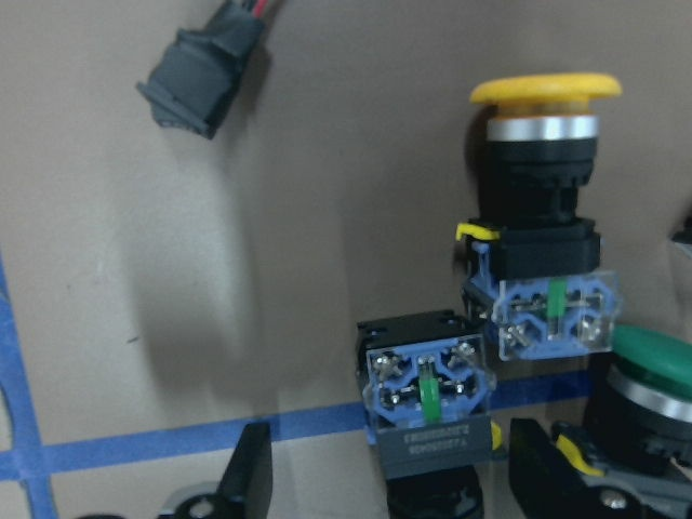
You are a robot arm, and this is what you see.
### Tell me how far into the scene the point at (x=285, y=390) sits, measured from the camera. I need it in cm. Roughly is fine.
It's about 16cm away.

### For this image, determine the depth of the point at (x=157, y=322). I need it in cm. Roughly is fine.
It's roughly 16cm from the lens.

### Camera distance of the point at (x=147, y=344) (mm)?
158mm.

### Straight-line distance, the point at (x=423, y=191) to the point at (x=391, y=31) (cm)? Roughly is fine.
They're about 5cm apart.

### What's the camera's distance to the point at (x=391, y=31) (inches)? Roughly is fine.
About 6in from the camera.

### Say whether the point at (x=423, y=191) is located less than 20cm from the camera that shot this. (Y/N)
Y

